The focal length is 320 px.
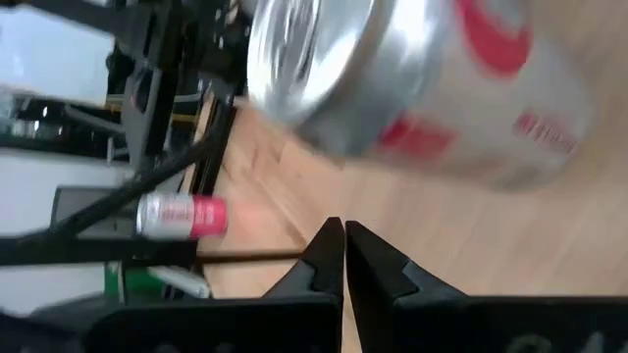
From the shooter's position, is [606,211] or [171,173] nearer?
[606,211]

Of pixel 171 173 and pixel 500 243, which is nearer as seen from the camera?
pixel 500 243

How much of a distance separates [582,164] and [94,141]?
362.1 cm

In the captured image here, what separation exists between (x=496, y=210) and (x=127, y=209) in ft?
1.802

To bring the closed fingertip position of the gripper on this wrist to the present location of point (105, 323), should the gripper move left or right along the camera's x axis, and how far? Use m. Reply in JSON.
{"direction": "left", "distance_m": 0.034}

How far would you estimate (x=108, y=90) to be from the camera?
8.767ft

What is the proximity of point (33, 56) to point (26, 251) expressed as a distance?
108.10 inches

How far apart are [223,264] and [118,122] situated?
8.705 feet

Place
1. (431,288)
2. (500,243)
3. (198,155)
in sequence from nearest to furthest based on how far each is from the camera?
(431,288)
(500,243)
(198,155)

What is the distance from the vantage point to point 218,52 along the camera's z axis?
486mm

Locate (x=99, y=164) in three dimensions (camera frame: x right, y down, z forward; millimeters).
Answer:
(-2022, -111, 2884)

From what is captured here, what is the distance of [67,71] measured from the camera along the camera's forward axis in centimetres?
248.0

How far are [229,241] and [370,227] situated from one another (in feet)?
0.995

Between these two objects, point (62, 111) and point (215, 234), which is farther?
point (62, 111)

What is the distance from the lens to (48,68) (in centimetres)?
242.3

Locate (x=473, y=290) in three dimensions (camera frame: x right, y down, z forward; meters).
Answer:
(0.095, 0.071, 0.197)

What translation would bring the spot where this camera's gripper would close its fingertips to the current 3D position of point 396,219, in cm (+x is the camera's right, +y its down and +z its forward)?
(4.9, 1.5, 14.0)

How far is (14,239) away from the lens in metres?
0.456

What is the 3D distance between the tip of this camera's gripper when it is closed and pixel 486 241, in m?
0.126

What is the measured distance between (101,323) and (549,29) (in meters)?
0.235

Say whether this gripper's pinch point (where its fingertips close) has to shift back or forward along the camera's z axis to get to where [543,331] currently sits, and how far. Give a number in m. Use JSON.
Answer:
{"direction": "back", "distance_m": 0.074}

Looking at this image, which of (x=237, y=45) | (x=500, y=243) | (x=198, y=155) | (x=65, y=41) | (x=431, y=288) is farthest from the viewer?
(x=65, y=41)

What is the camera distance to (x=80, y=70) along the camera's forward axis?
8.257 feet

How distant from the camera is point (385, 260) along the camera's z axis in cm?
7.4

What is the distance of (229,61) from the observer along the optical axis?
498mm

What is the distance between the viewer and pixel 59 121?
2.823 meters

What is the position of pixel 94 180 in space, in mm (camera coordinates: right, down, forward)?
(-2023, 41, 2822)
